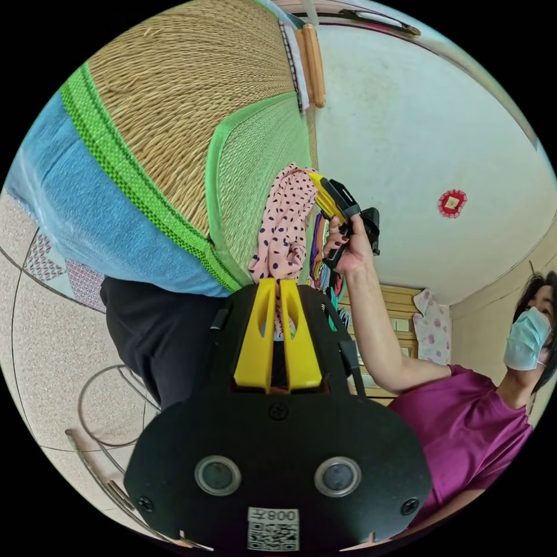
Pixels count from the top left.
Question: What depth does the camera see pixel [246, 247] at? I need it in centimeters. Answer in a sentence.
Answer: The camera sees pixel [246, 247] at a depth of 22.4 centimeters.

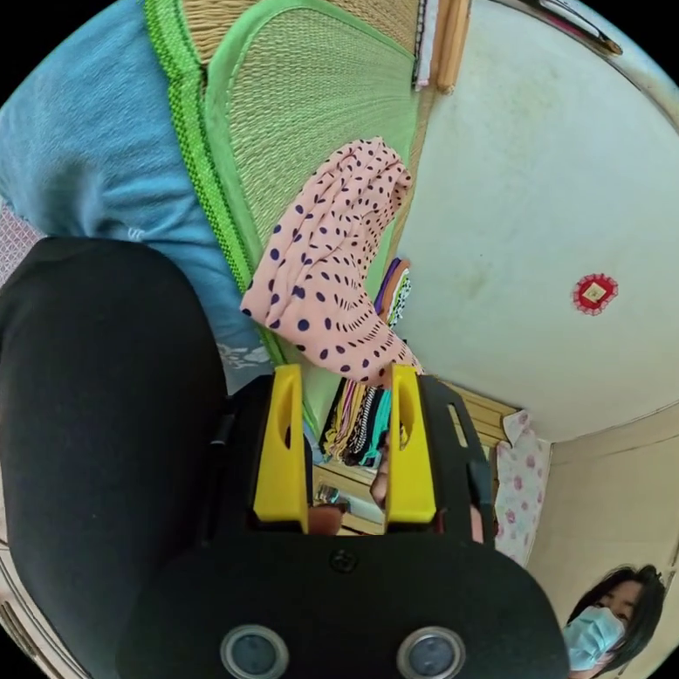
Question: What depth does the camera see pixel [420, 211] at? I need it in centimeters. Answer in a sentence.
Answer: The camera sees pixel [420, 211] at a depth of 130.8 centimeters.

